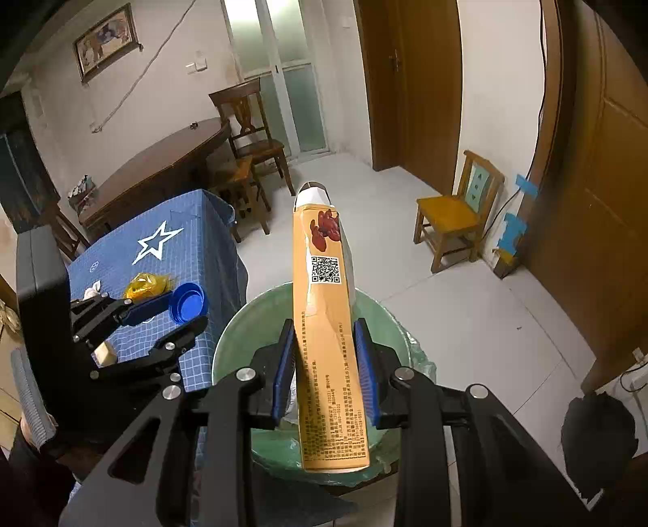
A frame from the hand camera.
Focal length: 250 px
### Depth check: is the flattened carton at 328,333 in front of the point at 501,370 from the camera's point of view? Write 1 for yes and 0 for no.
1

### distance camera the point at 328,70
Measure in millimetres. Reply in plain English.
From the lens, the point at 328,70 is about 1651 millimetres away.

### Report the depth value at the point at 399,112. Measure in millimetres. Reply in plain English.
The scene depth at the point at 399,112 is 1499 millimetres.

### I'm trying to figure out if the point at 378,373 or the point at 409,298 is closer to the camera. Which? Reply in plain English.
Of the point at 378,373 and the point at 409,298, the one in front from the camera's view is the point at 378,373.

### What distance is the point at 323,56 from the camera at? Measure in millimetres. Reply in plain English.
The point at 323,56 lies at roughly 1543 millimetres from the camera.

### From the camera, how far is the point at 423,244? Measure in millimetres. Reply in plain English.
In this image, the depth of the point at 423,244 is roughly 1258 millimetres.

